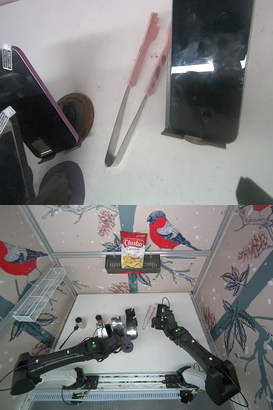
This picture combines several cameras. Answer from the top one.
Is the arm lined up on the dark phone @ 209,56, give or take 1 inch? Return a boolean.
false

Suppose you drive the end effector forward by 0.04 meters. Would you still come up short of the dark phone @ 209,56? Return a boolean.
true

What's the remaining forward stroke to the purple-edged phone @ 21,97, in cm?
13.3

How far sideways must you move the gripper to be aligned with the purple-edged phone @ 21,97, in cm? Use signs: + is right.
-16.8

